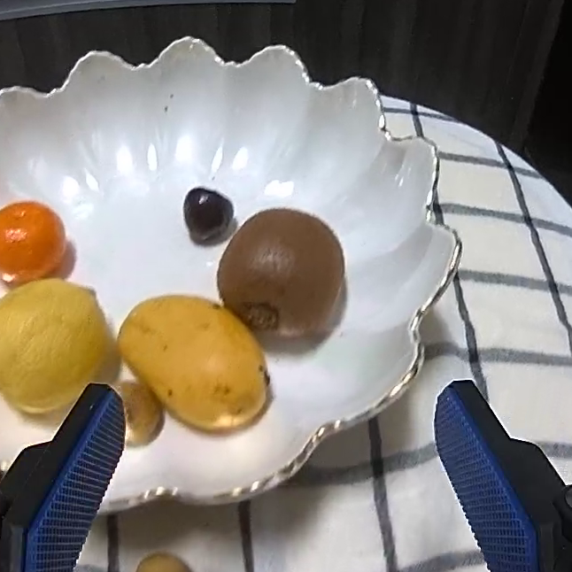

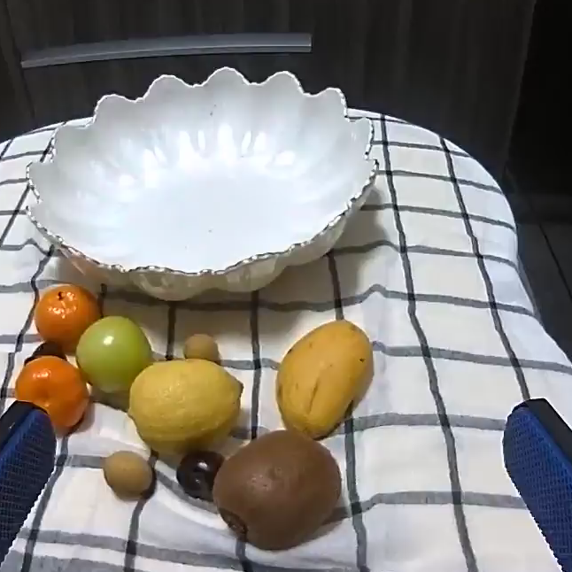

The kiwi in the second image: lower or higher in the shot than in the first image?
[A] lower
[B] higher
A
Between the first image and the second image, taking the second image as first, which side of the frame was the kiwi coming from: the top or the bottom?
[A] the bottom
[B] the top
A
